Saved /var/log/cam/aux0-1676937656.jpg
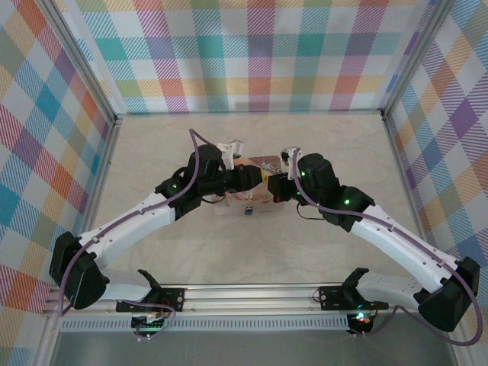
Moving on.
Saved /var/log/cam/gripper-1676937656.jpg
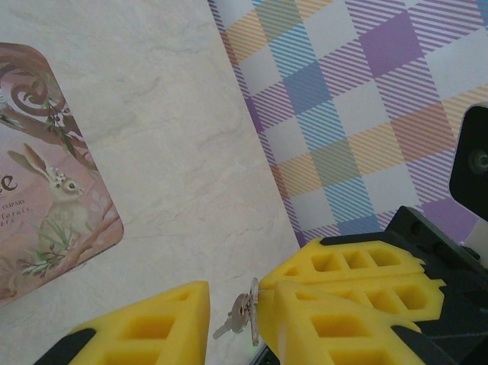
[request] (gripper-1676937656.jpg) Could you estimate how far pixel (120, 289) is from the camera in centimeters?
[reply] Roughly 32.7 centimetres from the viewpoint.
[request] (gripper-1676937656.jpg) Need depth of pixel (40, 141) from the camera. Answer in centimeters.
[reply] About 22.6 centimetres.
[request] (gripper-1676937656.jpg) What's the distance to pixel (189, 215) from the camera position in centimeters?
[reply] 44.1 centimetres.
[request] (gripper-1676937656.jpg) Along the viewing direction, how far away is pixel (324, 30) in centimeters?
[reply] It's 61.2 centimetres away.
